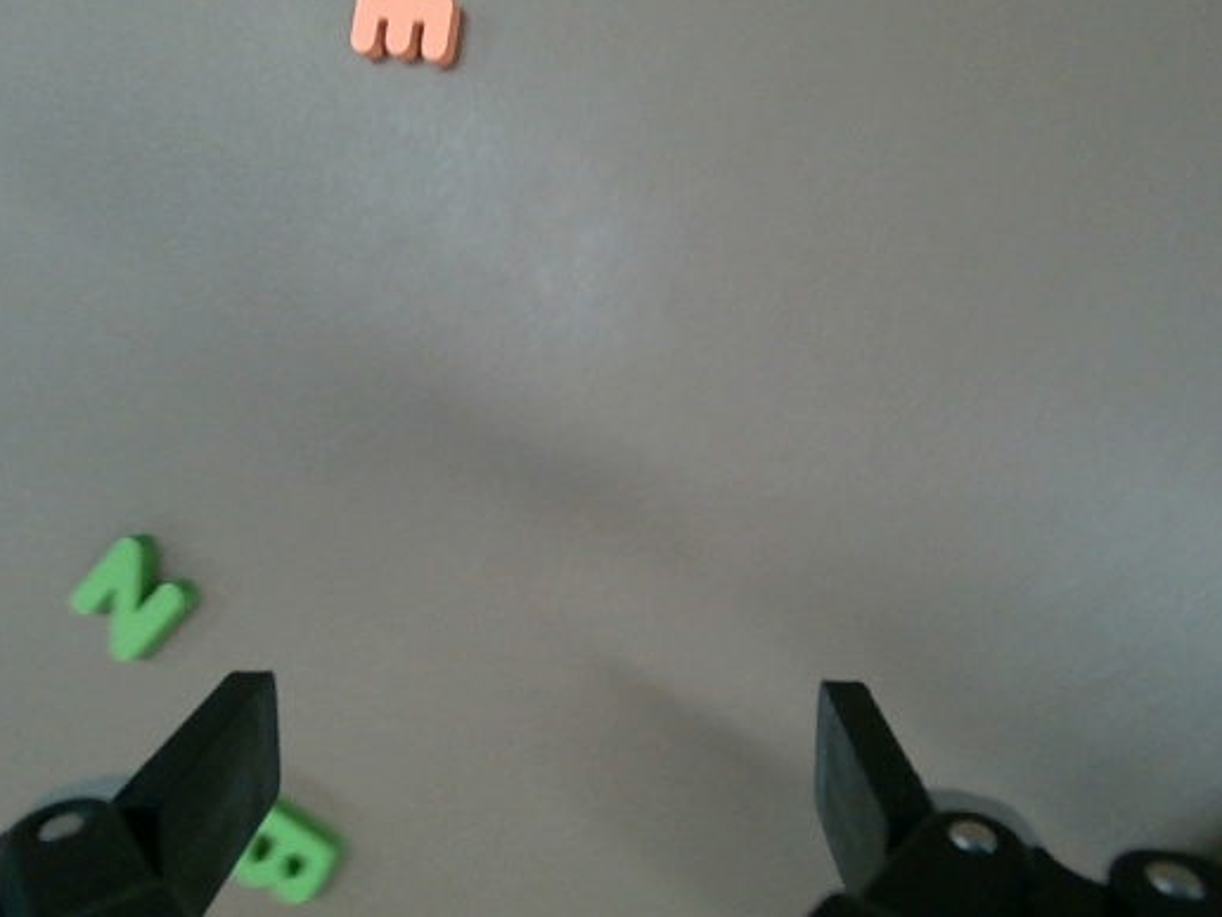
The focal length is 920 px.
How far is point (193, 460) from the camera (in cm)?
29.6
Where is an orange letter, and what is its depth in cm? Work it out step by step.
Position in the image: (408, 27)
Endpoints: (354, 20), (460, 31)
Size in the image = √((460 - 354)² + (31 - 20)²) = 107 px
Real size ≈ 3.4 cm
Distance = focal length × real size / size in the image = 920 × 3.4 / 107 = 29.2 cm
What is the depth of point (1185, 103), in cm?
24.8
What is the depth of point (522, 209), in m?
0.28
